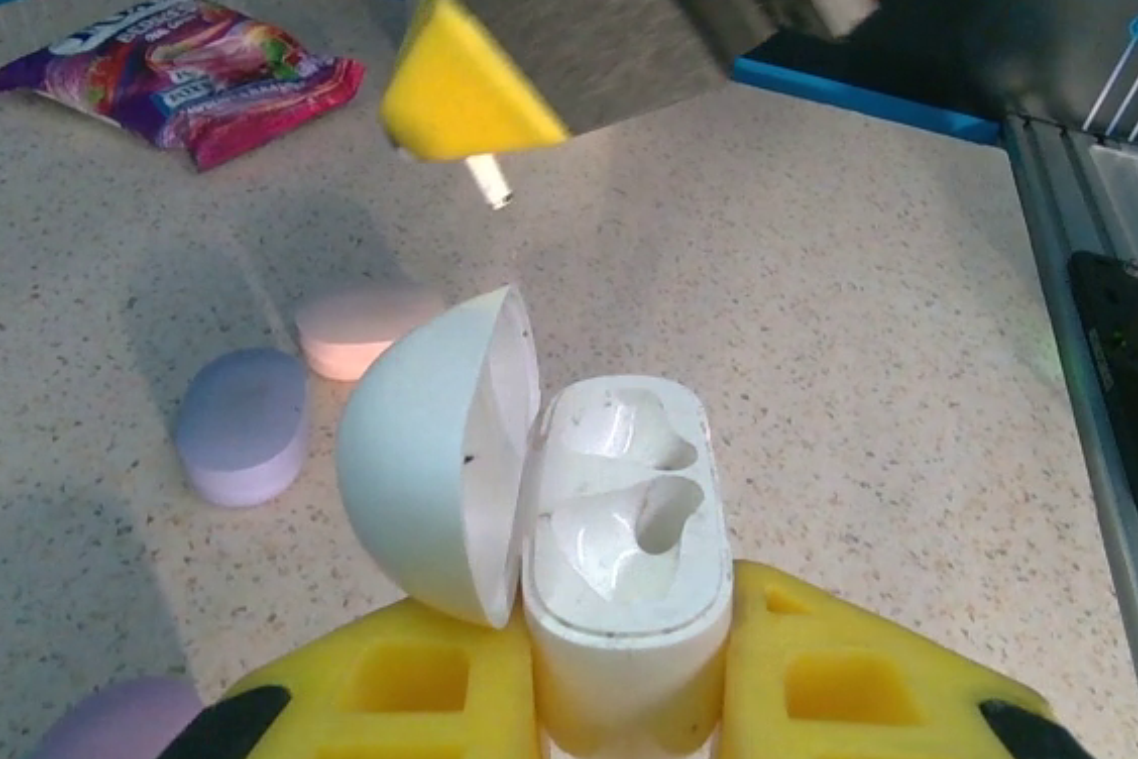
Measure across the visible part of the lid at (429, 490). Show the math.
Real size ≈ 2.8 cm
Edge pixels: (417, 596), (452, 310)
Size in the image = √((452 - 417)² + (596 - 310)²) = 288 px
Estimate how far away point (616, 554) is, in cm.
7.6
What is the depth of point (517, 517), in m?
0.077
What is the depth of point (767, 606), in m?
0.077
